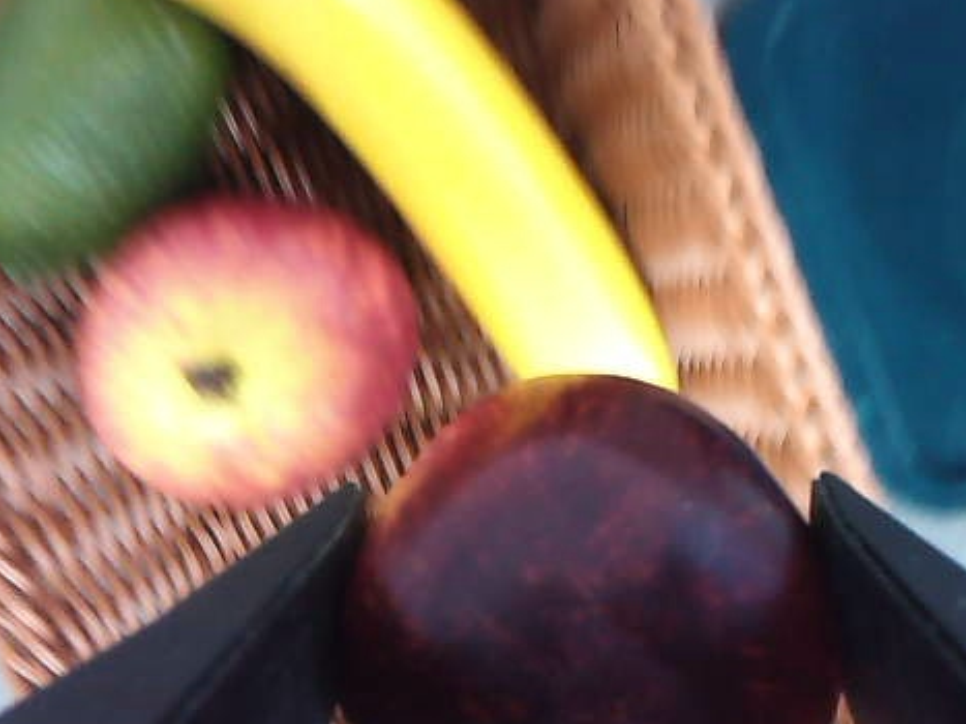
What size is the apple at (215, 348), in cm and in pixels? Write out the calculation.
True size ≈ 6.9 cm
Endpoints: (81, 328), (408, 377)
Apparent size = √((408 − 81)² + (377 − 328)²) = 331 px
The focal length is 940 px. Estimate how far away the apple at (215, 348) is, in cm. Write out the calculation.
Depth = focal length × true size ÷ apparent size = 940 × 6.9 ÷ 331 = 19.6 cm
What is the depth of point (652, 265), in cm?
23.2
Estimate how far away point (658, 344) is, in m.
0.227
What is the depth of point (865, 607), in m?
0.101
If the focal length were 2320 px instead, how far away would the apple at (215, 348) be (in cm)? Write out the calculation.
Depth = focal length × true size ÷ apparent size = 2320 × 6.9 ÷ 331 = 48.4 cm
